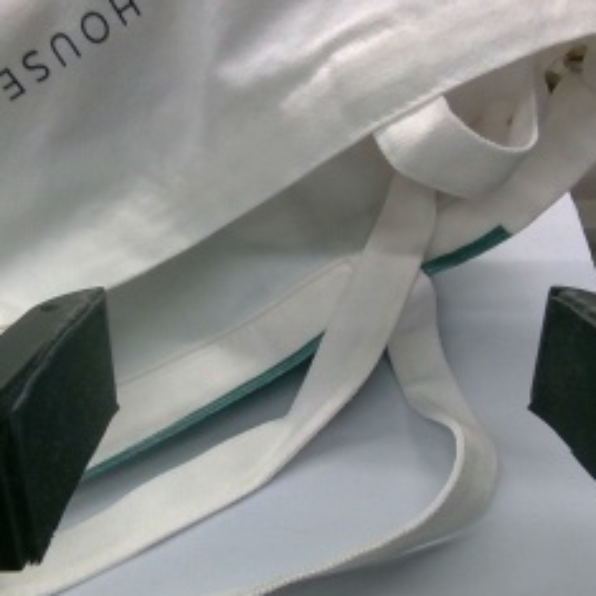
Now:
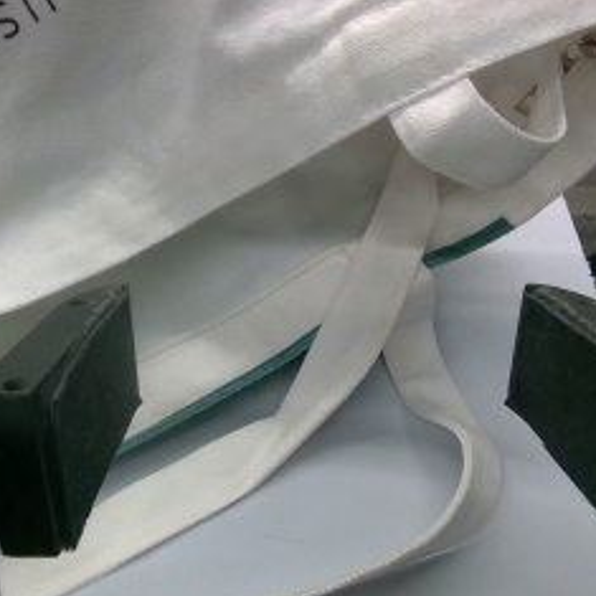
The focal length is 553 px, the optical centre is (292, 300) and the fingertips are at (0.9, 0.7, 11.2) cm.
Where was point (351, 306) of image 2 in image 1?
[353, 312]
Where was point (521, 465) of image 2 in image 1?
[519, 461]
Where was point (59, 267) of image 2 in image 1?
[86, 279]
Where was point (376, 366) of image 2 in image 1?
[381, 369]
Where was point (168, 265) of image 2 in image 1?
[185, 278]
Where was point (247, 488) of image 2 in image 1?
[257, 483]
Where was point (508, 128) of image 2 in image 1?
[478, 139]
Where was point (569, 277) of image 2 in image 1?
[584, 283]
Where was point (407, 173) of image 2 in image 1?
[405, 188]
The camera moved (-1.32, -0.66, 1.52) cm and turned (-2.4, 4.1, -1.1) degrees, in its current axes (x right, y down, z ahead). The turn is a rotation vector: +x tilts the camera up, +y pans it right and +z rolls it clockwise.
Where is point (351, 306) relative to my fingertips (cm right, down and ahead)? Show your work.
In image 1: (353, 312)
Lens distortion: small
With the camera's turn undone = (353, 312) rotated by (2.4, -4.1, 1.1) degrees = (313, 290)
Disparity in x = 313 - 351 = -38 px
Pixels from centre = 313 - 292 = 21 px
Depth = (focal length · move right - pixels from centre · move ahead) / disparity = (553 · (-1.32) - 21 · 1.52) / (-38) = (-729.96 - 31.92) / (-38) = -761.88 / (-38) = 20.0 cm
Right of the camera = (x - centre x) · depth / focal length = (351 - 292) · 20.0 / 553 = 2.1 cm
Down from the camera = (y - centre y) · depth / focal length = (306 - 300) · 20.0 / 553 = 0.2 cm
Offset = (right, down, depth) - fingertips = (2.1, 0.2, 20.0) - (0.9, 0.7, 11.2) = (1.2, -0.5, 8.8) cm
If I closed now, would that point be between the fingertips? no
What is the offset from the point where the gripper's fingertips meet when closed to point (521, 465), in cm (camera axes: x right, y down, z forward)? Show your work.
In image 1: (519, 461)
Lens distortion: small
With the camera's turn undone = (519, 461) rotated by (2.4, -4.1, 1.1) degrees = (469, 436)
Disparity in x = 469 - 521 = -52 px
Pixels from centre = 469 - 292 = 177 px
Depth = (focal length · move right - pixels from centre · move ahead) / disparity = (553 · (-1.32) - 177 · 1.52) / (-52) = (-729.96 - 269.04) / (-52) = -999 / (-52) = 19.2 cm
Right of the camera = (x - centre x) · depth / focal length = (521 - 292) · 19.2 / 553 = 8.0 cm
Down from the camera = (y - centre y) · depth / focal length = (465 - 300) · 19.2 / 553 = 5.7 cm
Offset = (right, down, depth) - fingertips = (8.0, 5.7, 19.2) - (0.9, 0.7, 11.2) = (7.1, 5.0, 8.0) cm
If I closed now, would that point be between the fingertips? no
